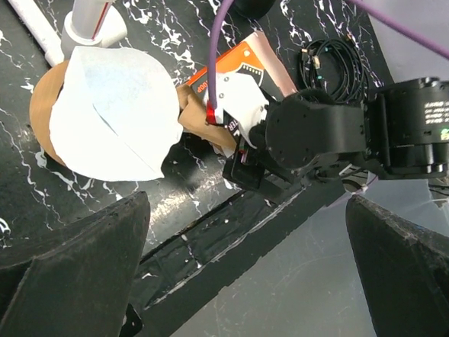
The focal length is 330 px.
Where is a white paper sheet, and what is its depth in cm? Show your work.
Pixel: (117, 79)
Edges: (114, 180), (117, 49)
Size in the image = √((117 − 114)² + (180 − 49)²) = 131 px
Actual size ≈ 10.3 cm
Distance = focal length × actual size / size in the image = 330 × 10.3 / 131 = 25.9 cm
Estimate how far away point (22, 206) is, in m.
0.410
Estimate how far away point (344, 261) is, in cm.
69.6
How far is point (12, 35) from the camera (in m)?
0.416
